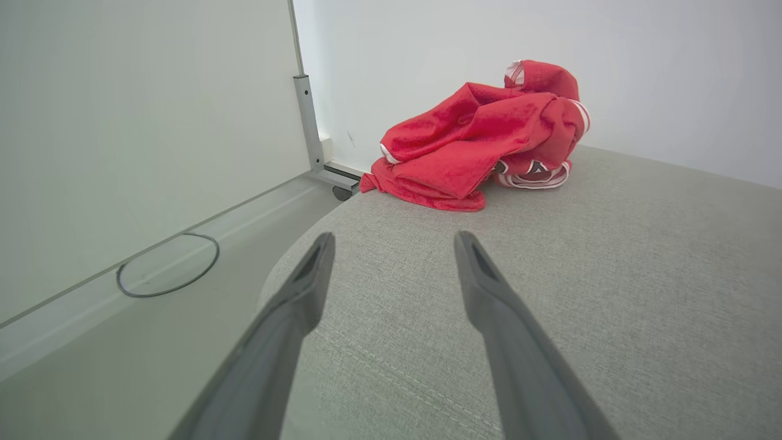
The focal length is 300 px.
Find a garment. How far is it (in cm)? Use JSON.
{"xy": [501, 132], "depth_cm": 31.2}
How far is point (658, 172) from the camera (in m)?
0.381
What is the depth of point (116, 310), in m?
0.643
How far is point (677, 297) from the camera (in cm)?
22.6
